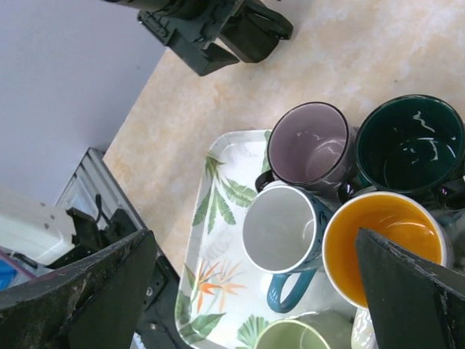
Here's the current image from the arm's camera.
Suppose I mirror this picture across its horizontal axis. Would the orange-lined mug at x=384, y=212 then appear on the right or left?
right
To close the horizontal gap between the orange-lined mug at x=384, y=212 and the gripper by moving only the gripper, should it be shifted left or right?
right
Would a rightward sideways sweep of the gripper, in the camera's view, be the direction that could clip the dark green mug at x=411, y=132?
yes
